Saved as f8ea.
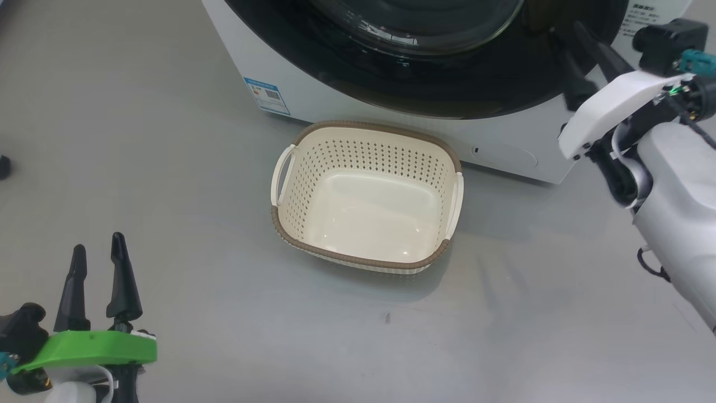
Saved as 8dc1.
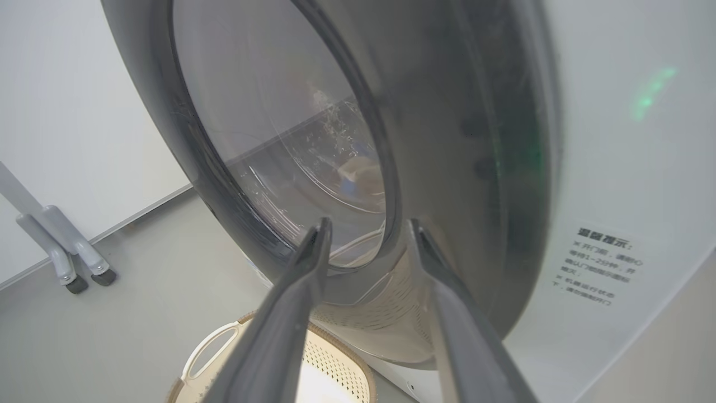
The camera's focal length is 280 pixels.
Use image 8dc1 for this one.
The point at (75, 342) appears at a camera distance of 23.6 inches.
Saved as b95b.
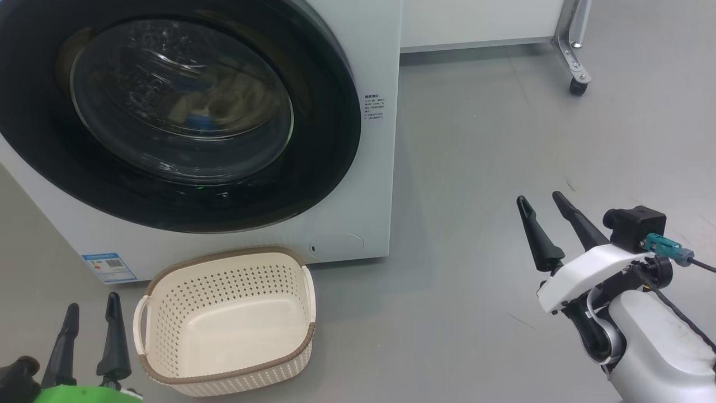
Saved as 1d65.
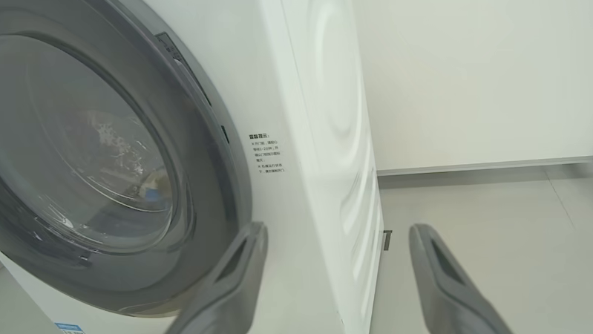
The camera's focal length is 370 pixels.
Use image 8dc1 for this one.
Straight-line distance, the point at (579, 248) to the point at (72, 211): 43.2 inches.
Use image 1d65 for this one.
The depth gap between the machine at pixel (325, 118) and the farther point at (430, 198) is 20.1 inches.
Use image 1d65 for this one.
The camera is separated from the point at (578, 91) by 30.8 inches.
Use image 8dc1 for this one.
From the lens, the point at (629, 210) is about 3.9 inches away.
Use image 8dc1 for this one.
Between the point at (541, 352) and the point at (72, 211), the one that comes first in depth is the point at (541, 352).
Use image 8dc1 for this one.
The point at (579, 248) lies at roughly 4.7 inches from the camera.
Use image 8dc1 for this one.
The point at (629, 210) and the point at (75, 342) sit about 37.4 inches from each other.
